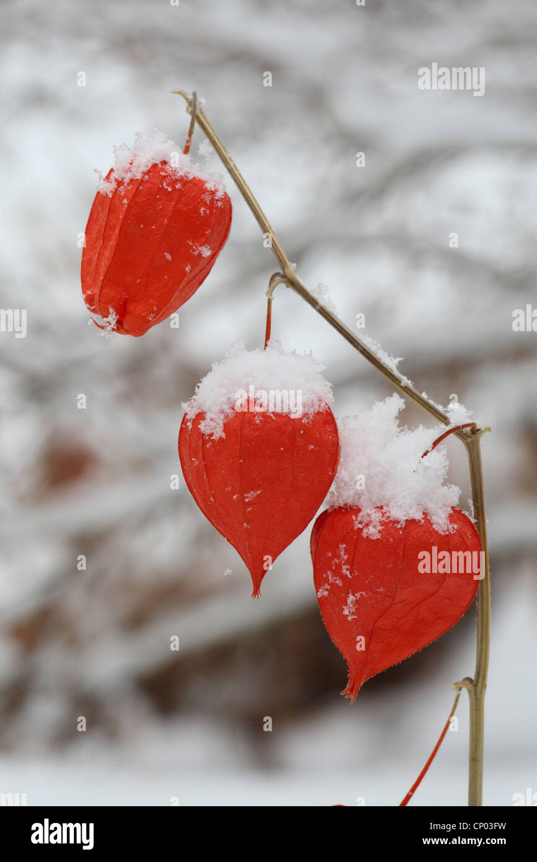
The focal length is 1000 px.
Could you tell me how far apart the orange lantern-shaped husk near (152, 236) and the thin red stem near (431, 757) really are?
They're about 5.3 in apart.

Is the red physalis husk near (390, 585) nearer than 5 in to the camera or not? (Y/N)
N

Tell me the distance from the camera to the dried plant stem near (425, 405).
Depth: 9.8 in.

